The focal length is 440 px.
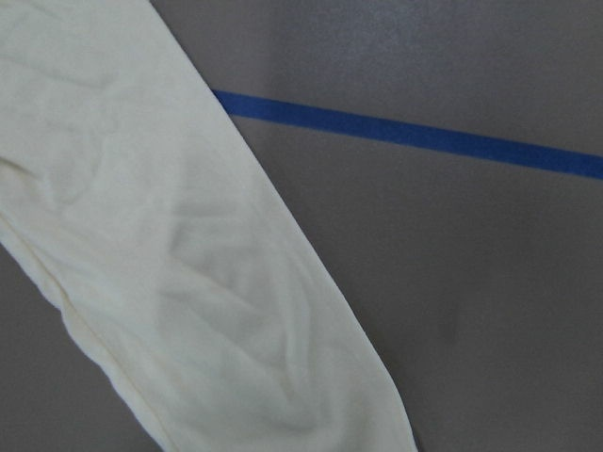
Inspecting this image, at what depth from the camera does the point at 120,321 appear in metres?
0.20

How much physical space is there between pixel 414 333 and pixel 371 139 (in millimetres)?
90

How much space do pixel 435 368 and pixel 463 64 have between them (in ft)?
0.45

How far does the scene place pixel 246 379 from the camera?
19.9 cm

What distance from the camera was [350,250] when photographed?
197mm

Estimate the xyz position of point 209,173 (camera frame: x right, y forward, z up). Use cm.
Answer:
(-4.3, 19.9, 2.3)

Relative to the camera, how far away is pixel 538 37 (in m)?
0.19

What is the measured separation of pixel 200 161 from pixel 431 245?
0.11 m

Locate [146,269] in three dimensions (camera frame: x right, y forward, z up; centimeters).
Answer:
(-7.2, 20.1, -2.1)

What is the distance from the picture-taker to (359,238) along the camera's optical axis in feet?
0.65

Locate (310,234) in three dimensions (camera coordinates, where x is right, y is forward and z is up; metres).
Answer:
(0.004, 0.198, -0.004)

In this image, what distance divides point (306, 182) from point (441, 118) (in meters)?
0.07

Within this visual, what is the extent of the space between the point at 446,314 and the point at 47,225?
0.618 feet

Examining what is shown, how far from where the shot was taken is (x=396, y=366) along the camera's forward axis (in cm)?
19.7

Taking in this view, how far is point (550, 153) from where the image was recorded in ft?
0.63

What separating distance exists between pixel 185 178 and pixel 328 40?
0.296 ft

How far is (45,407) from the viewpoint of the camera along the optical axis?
205 millimetres

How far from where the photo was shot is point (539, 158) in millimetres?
192
